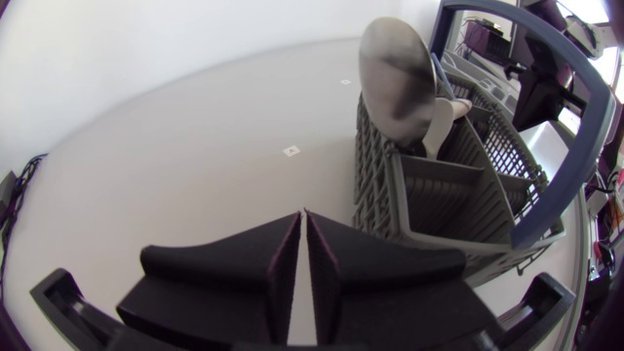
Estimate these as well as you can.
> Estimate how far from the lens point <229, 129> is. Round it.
0.32 m
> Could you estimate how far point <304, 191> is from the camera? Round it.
0.24 m
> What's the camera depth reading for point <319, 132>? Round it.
0.31 m
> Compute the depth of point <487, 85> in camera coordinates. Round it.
0.42 m
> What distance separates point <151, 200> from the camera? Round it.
0.22 m
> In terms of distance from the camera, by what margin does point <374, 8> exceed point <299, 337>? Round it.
0.56 m
